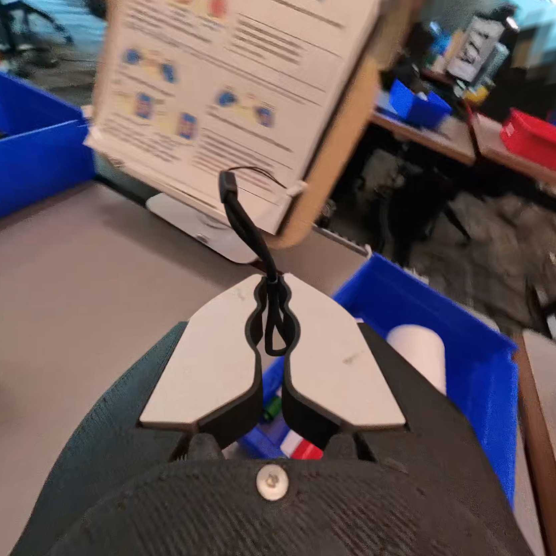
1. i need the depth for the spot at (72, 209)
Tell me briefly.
The estimated depth of the spot at (72, 209) from the camera is 433 millimeters.
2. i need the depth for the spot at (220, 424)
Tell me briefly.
The estimated depth of the spot at (220, 424) from the camera is 65 millimeters.
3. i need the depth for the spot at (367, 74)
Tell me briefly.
The estimated depth of the spot at (367, 74) from the camera is 304 millimeters.
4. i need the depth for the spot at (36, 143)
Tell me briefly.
The estimated depth of the spot at (36, 143) from the camera is 375 millimeters.
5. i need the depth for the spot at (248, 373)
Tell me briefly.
The estimated depth of the spot at (248, 373) from the camera is 74 millimeters.
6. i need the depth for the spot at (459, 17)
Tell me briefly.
The estimated depth of the spot at (459, 17) from the camera is 4587 millimeters.
